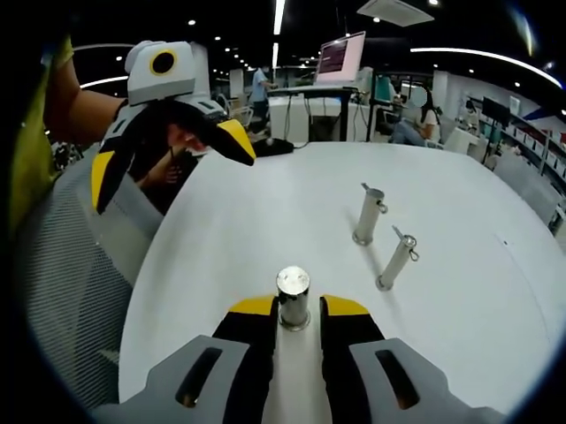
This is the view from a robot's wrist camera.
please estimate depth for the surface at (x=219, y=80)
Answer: 399.7 cm
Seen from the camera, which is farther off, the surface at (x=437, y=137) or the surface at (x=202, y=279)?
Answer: The surface at (x=437, y=137)
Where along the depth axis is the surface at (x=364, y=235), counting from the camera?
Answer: 19.9 cm
